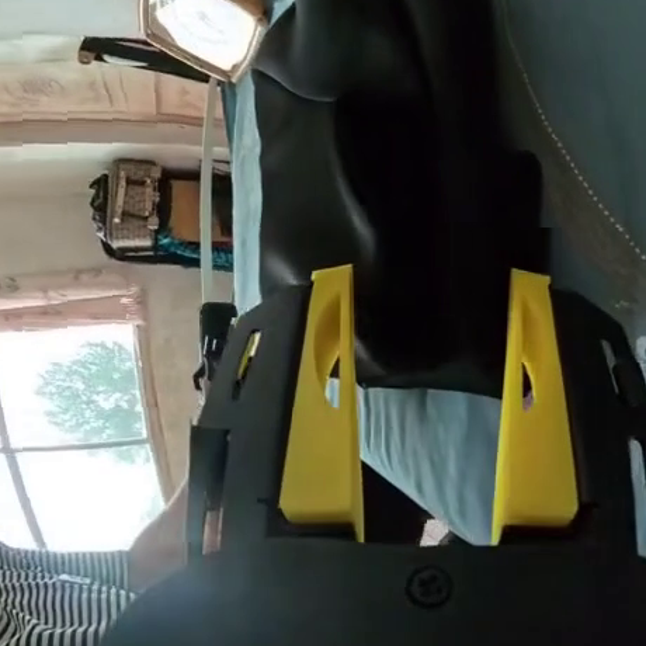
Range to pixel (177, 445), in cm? 444.4 centimeters
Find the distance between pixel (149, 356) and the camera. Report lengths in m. 4.218 meters
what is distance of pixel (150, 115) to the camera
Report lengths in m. 2.517 meters
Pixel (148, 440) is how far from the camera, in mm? 4419 millimeters
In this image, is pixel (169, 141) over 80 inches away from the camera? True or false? true
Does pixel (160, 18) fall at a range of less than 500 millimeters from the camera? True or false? false
